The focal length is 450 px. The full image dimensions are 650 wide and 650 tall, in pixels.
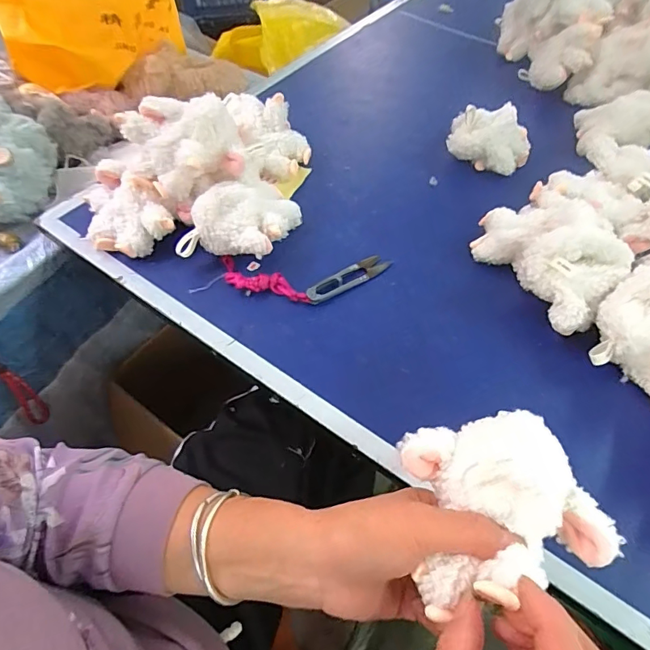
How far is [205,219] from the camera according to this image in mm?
446

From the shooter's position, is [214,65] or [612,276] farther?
[214,65]

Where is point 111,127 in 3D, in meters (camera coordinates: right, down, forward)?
(-0.291, -0.269, 0.613)

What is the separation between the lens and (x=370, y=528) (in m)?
0.26

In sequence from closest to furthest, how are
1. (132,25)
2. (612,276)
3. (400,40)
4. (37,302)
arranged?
(612,276) < (37,302) < (132,25) < (400,40)

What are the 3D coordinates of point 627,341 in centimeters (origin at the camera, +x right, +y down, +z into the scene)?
(25.5, 1.4, 38.0)

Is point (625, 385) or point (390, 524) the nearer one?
point (390, 524)

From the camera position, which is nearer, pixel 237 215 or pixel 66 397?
pixel 237 215

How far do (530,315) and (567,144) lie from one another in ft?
1.07

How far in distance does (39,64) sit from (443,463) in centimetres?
70.6

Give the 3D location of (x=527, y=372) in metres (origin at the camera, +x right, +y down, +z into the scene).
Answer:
(0.191, 0.045, 0.424)

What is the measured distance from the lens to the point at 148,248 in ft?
1.56

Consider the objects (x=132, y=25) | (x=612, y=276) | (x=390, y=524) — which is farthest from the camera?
(x=132, y=25)

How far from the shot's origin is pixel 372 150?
1.992 feet

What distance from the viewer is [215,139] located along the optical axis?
46.9 centimetres

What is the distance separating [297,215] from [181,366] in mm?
404

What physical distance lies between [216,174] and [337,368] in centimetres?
25.5

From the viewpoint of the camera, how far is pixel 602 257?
41.0cm

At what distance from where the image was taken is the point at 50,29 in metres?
0.57

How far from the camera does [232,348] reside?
42.6 centimetres

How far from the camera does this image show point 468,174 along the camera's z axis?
0.59 meters

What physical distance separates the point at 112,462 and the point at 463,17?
1.00 meters

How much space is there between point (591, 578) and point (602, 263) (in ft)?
0.86
